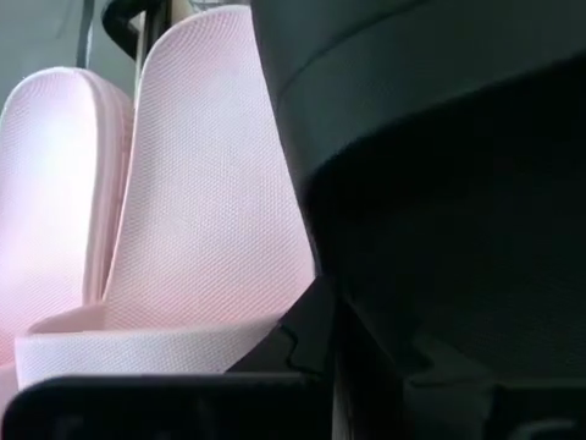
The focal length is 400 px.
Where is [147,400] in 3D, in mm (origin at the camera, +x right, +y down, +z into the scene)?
(-13, 16, 35)

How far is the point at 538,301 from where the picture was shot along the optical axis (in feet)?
0.37

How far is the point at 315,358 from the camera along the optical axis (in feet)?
0.20

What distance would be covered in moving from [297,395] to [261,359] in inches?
1.12

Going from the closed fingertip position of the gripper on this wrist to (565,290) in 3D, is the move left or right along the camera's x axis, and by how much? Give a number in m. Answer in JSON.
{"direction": "right", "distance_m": 0.066}

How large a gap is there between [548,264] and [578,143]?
3.6 cm

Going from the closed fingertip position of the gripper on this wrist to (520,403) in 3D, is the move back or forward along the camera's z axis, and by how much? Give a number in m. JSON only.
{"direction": "back", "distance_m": 0.074}

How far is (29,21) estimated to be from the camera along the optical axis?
1912 millimetres

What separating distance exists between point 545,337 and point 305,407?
10.5 centimetres

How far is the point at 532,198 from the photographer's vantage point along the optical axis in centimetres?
11.5

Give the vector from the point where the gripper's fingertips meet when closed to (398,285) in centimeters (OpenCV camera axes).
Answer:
(2.0, 0.0, 1.2)

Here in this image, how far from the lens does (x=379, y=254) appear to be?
0.12m

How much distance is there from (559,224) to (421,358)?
0.08m

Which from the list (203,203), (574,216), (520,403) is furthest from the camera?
(203,203)

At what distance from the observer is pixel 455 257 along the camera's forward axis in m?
0.12

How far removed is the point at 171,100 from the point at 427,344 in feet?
0.47

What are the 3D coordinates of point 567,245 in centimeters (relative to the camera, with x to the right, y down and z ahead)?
(8.0, 0.7, 11.2)

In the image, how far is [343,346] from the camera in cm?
9.0

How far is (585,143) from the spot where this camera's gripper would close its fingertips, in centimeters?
8.4

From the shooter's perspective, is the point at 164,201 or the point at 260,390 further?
the point at 164,201

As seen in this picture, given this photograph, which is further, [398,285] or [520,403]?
[398,285]

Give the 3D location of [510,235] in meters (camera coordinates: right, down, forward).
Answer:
(0.065, 0.005, 0.116)

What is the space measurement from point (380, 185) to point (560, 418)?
0.09 m

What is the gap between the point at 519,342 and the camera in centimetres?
11.2

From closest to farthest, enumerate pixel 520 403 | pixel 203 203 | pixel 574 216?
pixel 520 403 → pixel 574 216 → pixel 203 203

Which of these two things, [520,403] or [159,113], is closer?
[520,403]

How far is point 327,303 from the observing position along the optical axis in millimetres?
86
